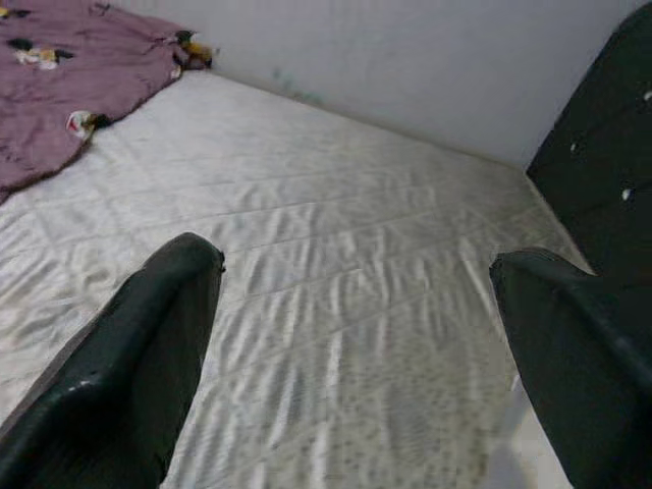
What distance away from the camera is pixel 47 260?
1.781ft

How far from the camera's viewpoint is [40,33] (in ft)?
3.300

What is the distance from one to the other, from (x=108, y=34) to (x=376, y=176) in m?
0.801

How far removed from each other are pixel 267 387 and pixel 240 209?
354mm

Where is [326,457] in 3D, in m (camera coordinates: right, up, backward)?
(0.001, -0.228, -0.444)

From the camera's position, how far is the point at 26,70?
34.76 inches

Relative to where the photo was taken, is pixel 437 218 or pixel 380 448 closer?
pixel 380 448

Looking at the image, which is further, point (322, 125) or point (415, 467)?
point (322, 125)

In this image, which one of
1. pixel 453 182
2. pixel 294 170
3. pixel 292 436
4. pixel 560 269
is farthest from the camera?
pixel 453 182

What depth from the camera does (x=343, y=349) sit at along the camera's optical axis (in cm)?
56.5

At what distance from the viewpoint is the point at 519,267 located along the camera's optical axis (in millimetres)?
90

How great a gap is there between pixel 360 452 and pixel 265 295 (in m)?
0.243

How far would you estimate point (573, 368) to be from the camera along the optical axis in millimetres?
71

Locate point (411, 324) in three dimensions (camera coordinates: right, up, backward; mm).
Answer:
(131, -126, -643)

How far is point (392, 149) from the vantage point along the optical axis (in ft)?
3.809

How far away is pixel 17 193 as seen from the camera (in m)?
0.624

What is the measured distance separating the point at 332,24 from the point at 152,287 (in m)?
1.244

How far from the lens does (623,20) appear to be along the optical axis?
1.056m

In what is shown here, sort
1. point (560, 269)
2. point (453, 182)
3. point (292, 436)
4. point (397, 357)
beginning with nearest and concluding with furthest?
point (560, 269) → point (292, 436) → point (397, 357) → point (453, 182)

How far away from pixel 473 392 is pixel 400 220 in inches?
15.59

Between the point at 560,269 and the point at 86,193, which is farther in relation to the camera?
the point at 86,193

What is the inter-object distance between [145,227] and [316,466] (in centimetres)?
42.3

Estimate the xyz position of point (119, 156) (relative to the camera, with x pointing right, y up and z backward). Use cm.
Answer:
(-38.1, 16.0, -77.3)
